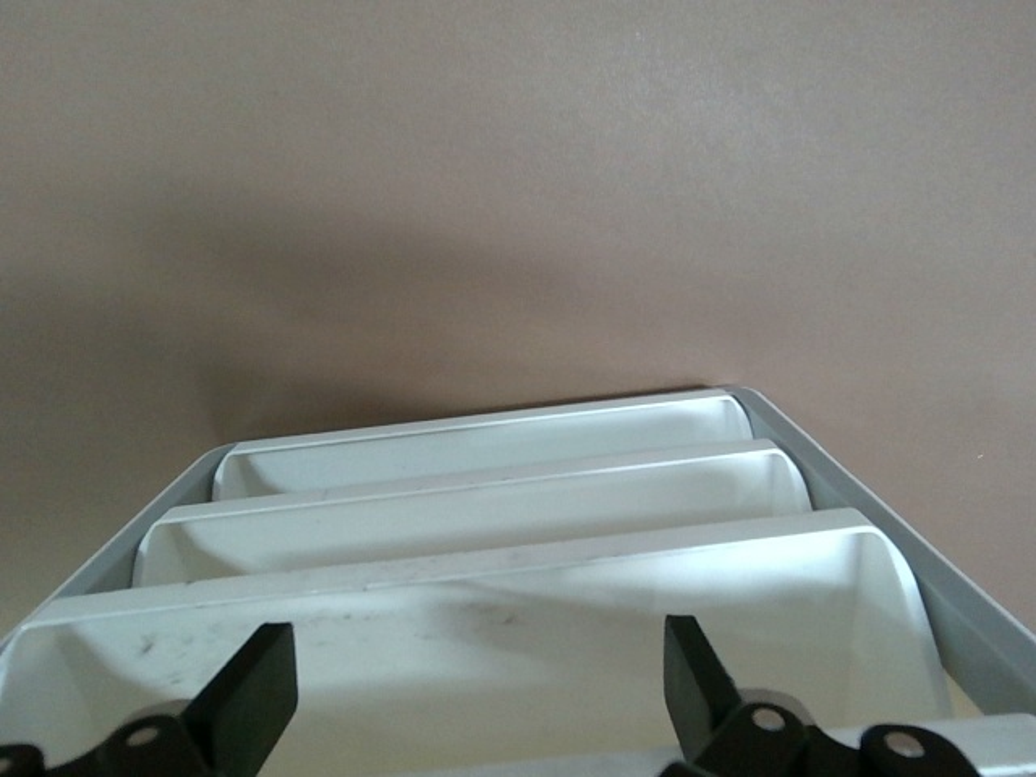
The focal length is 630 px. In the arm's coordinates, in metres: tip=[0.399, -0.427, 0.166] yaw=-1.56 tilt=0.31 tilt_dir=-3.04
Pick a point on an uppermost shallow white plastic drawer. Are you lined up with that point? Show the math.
Uppermost shallow white plastic drawer: pixel (520, 437)
Spot straight below the gripper: (485, 591)
Offset right in the image ≈ 0.013 m
Offset up in the image ≈ -0.019 m, after correcting for the viewing angle (in raw pixels, the point is above the landing spot)
Image right, in the arm's axes = (cos(yaw), sin(yaw)) = (cos(-1.56), sin(-1.56)) = (0.011, -1.000)
Image up, in the arm's axes = (-sin(yaw), cos(yaw)) = (1.000, 0.011)
Move = offset right × image right + offset up × image up = 0.013 × (0.011, -1.000) + (-0.019) × (1.000, 0.011) = (-0.019, -0.013) m
New position = tip + move = (0.399, -0.427) + (-0.019, -0.013) = (0.380, -0.440) m
Length of the move = √((-0.019)² + (-0.013)²) = 0.023 m
Lined up (within 0.02 m)? 0.023 ≥ 0.02, so no
